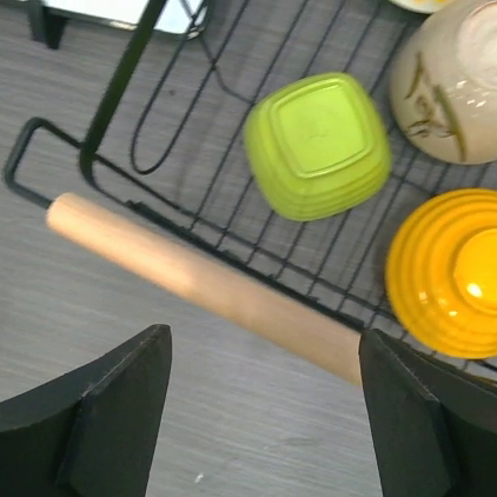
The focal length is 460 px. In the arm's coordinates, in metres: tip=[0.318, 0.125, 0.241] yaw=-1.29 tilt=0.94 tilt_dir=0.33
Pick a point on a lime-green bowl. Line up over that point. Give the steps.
Lime-green bowl: pixel (315, 137)
Spot straight below the gripper: (269, 332)
Gap right in the picture: about 0.021 m
Gap up in the picture: about 0.125 m
Picture right, in the arm's axes = (cos(yaw), sin(yaw)) = (cos(-1.29), sin(-1.29)) = (0.277, -0.961)
Picture up, in the arm's axes = (-sin(yaw), cos(yaw)) = (0.961, 0.277)
Move = gap right * picture right + gap up * picture up = 0.021 * (0.277, -0.961) + 0.125 * (0.961, 0.277) = (0.126, 0.014) m
New position = tip + move = (0.318, 0.125) + (0.126, 0.014) = (0.444, 0.139) m
Length of the move = sqrt(0.126^2 + 0.014^2) = 0.127 m
Lined up before moving (within 0.02 m)? 0.127 >= 0.02, so no
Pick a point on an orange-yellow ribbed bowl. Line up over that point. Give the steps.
Orange-yellow ribbed bowl: pixel (472, 270)
Spot straight below the gripper: (269, 332)
Gap right in the picture: about 0.124 m
Gap up in the picture: about 0.036 m
Picture right, in the arm's axes = (cos(yaw), sin(yaw)) = (cos(-1.29), sin(-1.29)) = (0.277, -0.961)
Picture up, in the arm's axes = (-sin(yaw), cos(yaw)) = (0.961, 0.277)
Move = gap right * picture right + gap up * picture up = 0.124 * (0.277, -0.961) + 0.036 * (0.961, 0.277) = (0.069, -0.109) m
New position = tip + move = (0.318, 0.125) + (0.069, -0.109) = (0.387, 0.016) m
Length of the move = sqrt(0.069^2 + (-0.109)^2) = 0.129 m
Lined up before moving (within 0.02 m)? 0.129 >= 0.02, so no
